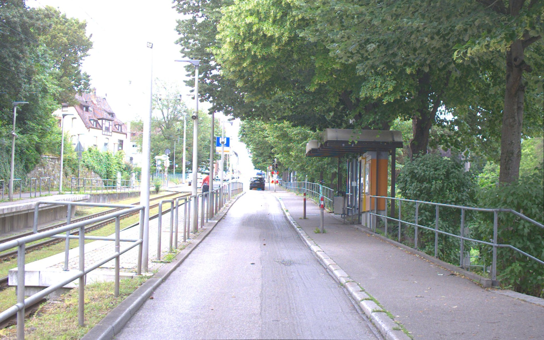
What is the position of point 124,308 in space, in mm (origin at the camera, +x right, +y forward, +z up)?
(-1507, 10061, -1461)

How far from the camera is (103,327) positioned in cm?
873

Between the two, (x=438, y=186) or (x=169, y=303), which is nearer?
(x=169, y=303)

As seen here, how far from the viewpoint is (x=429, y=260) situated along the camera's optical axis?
1687cm

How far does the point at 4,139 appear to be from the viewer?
46.2 meters

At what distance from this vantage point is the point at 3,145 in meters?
46.0

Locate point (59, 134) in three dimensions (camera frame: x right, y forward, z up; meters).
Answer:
(-12.51, 57.52, 1.89)

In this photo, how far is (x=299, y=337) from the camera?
28.1ft

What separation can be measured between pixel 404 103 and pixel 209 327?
1383 centimetres

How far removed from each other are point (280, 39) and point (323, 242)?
15.6 feet

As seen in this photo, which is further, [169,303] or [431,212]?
[431,212]

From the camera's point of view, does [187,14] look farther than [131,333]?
Yes

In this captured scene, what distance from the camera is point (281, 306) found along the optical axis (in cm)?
1065

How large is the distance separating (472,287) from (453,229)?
7526mm

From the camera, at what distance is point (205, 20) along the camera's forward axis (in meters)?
30.0

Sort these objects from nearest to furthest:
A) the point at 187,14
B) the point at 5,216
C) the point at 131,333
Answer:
the point at 131,333 < the point at 187,14 < the point at 5,216

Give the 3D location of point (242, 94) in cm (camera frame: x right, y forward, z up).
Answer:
(-87, 3028, 224)

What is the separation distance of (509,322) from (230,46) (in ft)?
67.0

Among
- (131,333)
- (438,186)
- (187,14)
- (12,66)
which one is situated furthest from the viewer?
(12,66)

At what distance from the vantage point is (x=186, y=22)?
31.6 metres

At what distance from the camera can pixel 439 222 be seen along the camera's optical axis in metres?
20.2

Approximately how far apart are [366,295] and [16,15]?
3579cm

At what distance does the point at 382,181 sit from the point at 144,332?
17402 mm
